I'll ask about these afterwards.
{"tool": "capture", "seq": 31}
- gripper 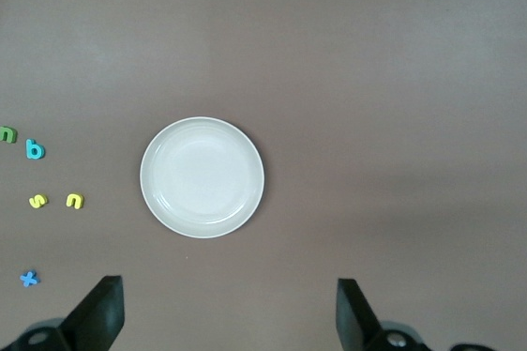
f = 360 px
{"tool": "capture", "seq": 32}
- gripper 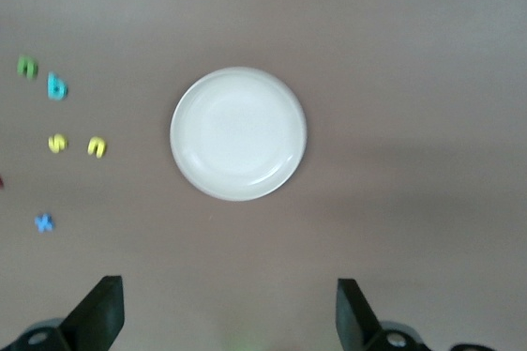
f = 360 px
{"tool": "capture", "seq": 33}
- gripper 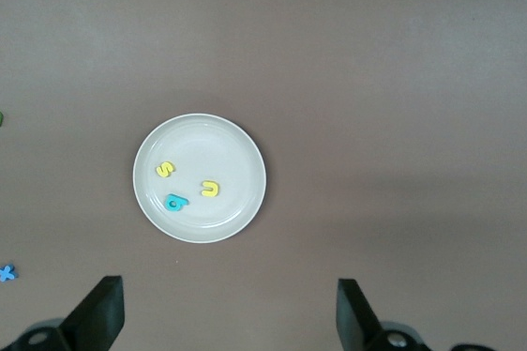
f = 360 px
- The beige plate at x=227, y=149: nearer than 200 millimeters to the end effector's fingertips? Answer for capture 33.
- no
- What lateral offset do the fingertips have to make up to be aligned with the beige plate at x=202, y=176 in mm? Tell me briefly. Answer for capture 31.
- Around 76 millimeters left.
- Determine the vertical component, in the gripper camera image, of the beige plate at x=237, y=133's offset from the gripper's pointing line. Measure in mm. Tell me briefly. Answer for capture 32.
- 45 millimeters up.
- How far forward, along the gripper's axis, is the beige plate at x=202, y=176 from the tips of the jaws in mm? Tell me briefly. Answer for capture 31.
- Approx. 437 millimeters.
